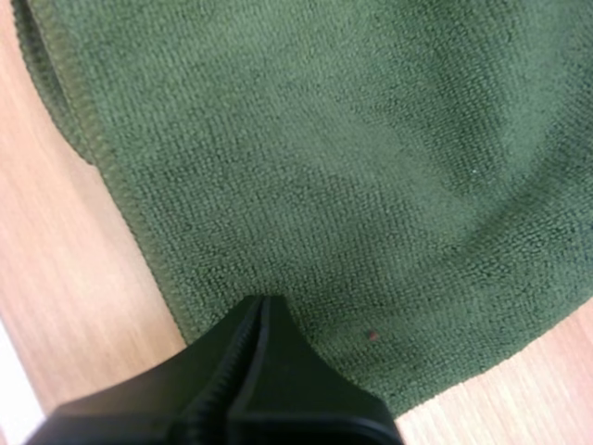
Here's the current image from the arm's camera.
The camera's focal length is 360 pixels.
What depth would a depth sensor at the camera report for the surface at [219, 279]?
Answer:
128 mm
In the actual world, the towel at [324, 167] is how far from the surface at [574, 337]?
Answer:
126 mm
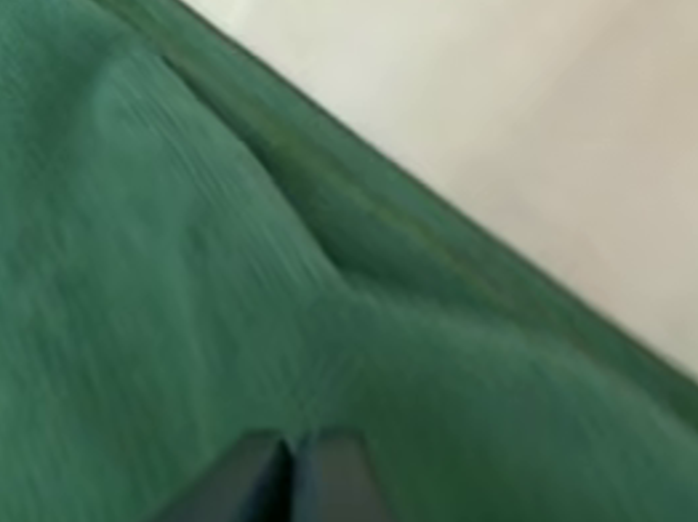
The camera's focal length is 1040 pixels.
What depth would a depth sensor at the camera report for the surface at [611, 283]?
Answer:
197 mm
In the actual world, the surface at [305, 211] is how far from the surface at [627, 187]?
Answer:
66 mm
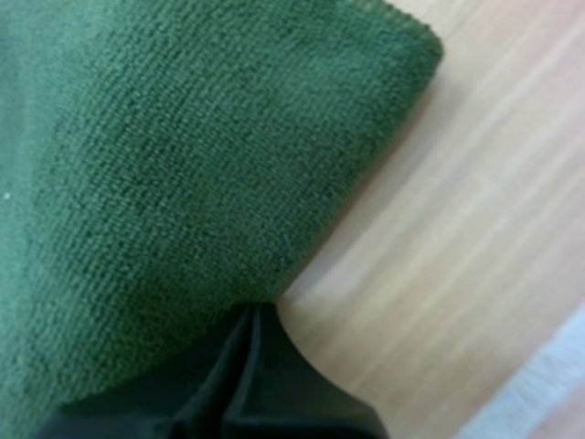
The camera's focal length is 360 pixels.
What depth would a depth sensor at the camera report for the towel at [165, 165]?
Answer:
92 mm
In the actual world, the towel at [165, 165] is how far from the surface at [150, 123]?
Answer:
11 mm
